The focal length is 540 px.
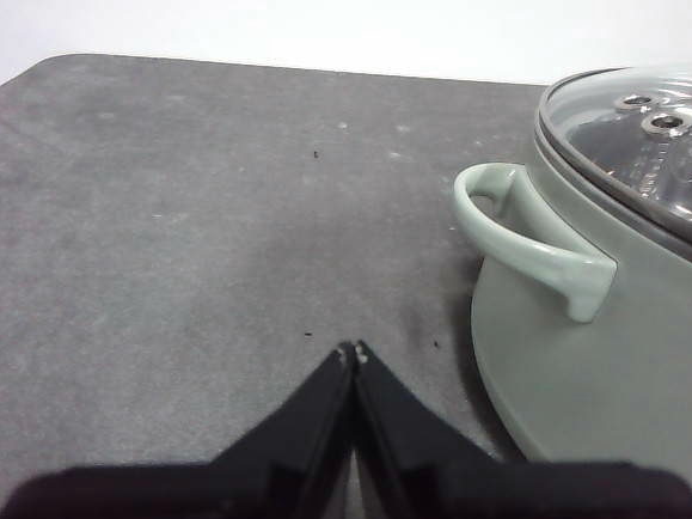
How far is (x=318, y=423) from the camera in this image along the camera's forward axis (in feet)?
0.295

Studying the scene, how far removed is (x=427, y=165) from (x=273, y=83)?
10.54 inches

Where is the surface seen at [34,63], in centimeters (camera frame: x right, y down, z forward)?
(-40.6, -25.5, 71.1)

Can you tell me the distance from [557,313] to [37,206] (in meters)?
0.364

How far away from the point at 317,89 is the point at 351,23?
11.2cm

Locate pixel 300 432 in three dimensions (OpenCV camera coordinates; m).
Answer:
(-0.007, 0.028, 0.087)

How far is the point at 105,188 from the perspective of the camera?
426 mm

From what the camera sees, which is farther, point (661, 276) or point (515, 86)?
point (515, 86)

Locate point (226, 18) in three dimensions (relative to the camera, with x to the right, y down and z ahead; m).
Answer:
(-0.153, -0.308, 0.693)

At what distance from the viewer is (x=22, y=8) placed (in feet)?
2.208

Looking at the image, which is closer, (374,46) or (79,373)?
(79,373)

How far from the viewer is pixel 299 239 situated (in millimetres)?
389

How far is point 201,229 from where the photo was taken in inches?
15.29

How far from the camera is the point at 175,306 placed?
1.049ft

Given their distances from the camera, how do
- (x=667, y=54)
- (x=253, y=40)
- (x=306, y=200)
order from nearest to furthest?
1. (x=306, y=200)
2. (x=253, y=40)
3. (x=667, y=54)

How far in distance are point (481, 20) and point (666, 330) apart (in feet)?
2.137

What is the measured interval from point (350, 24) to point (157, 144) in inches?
13.39

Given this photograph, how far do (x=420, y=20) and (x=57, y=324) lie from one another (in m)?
0.594

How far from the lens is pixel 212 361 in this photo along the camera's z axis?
0.287 meters

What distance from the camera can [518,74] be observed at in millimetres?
762

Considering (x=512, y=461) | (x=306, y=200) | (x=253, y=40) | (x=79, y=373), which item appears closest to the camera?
(x=512, y=461)

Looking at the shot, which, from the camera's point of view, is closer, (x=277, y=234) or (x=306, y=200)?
(x=277, y=234)

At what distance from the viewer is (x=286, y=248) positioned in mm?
379
